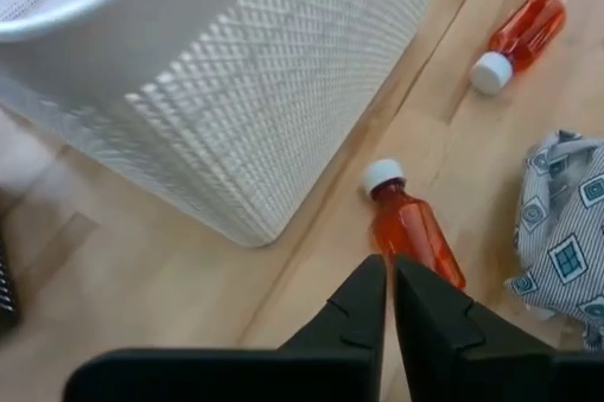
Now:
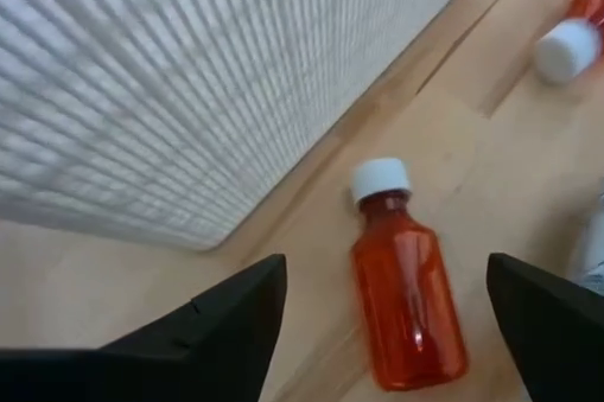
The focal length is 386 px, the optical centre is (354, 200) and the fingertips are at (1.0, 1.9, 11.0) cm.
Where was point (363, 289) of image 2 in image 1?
[385, 247]
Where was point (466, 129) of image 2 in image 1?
[435, 133]
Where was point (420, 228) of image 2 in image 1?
[416, 200]
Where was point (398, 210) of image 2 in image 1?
[399, 192]
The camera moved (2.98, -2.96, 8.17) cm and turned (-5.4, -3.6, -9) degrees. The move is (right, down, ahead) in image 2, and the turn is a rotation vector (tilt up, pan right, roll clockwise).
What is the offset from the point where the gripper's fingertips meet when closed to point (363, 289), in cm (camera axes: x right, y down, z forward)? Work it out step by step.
Match in image 1: (385, 247)
Lens distortion: small
Corrected for the turn = (385, 247) rotated by (5.4, 3.6, 9) degrees = (404, 217)
Shift in y = 217 - 289 = -72 px
Pixels from centre = 217 - 200 = 17 px
Depth = (focal length · move down - pixels from centre · move ahead) / shift = (386 · (-2.96) - 17 · 8.17) / (-72) = (-1142.56 - 138.89) / (-72) = -1281.45 / (-72) = 17.8 cm
Right of the camera = (x - centre x) · depth / focal length = (363 - 354) · 17.8 / 386 = 0.4 cm
Down from the camera = (y - centre y) · depth / focal length = (289 - 200) · 17.8 / 386 = 4.1 cm
From the fingertips = (right, down, depth) - fingertips = (0.4, 4.1, 17.8) - (1.0, 1.9, 11.0) = (-0.6, 2.2, 6.8) cm
Would the fingertips close on that exact spot? no
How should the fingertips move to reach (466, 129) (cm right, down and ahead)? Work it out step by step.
Match in image 1: (435, 133)
Lens distortion: small
Corrected for the turn = (435, 133) rotated by (5.4, 3.6, 9) degrees = (475, 110)
Shift in y = 110 - 129 = -19 px
Pixels from centre = 110 - 200 = -90 px
Depth = (focal length · move down - pixels from centre · move ahead) / shift = (386 · (-2.96) - (-90) · 8.17) / (-19) = (-1142.56 - (-735.3)) / (-19) = -407.26 / (-19) = 21.4 cm
Right of the camera = (x - centre x) · depth / focal length = (466 - 354) · 21.4 / 386 = 6.2 cm
Down from the camera = (y - centre y) · depth / focal length = (129 - 200) · 21.4 / 386 = -3.9 cm
From the fingertips = (right, down, depth) - fingertips = (6.2, -3.9, 21.4) - (1.0, 1.9, 11.0) = (5.2, -5.8, 10.4) cm
Would the fingertips close on that exact spot? no
